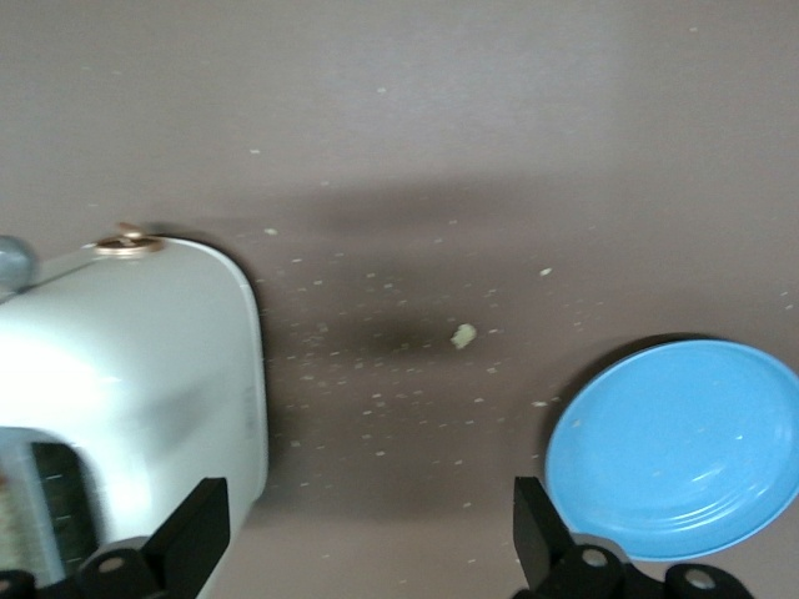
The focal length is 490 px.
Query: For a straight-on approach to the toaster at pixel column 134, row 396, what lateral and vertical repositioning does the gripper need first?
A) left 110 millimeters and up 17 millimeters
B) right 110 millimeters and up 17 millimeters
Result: A)
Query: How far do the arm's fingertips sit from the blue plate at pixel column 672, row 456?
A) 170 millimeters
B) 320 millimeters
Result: B)
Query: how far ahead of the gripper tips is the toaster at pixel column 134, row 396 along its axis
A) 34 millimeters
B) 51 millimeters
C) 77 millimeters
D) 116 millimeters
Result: B)
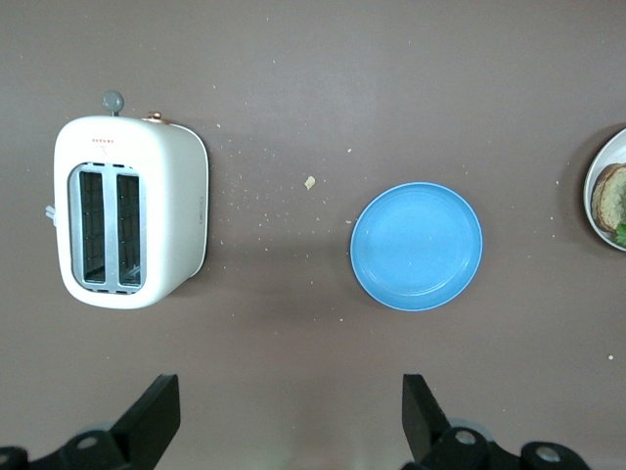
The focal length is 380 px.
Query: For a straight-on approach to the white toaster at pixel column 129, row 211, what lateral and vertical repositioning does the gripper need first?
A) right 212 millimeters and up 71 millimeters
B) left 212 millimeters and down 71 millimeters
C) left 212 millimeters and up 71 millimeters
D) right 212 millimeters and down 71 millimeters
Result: C)
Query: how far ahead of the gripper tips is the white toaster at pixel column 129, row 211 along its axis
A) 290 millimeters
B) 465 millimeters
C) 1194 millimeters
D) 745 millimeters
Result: A)
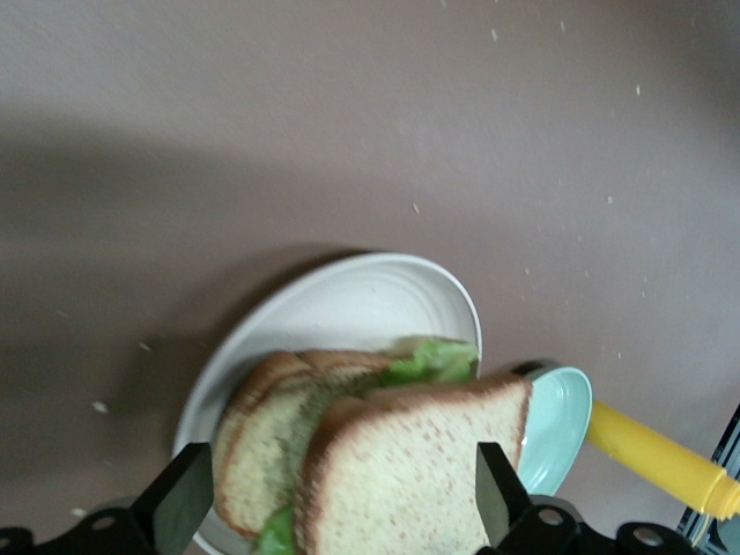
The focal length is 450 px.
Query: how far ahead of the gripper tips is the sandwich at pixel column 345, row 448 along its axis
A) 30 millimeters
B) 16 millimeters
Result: A)
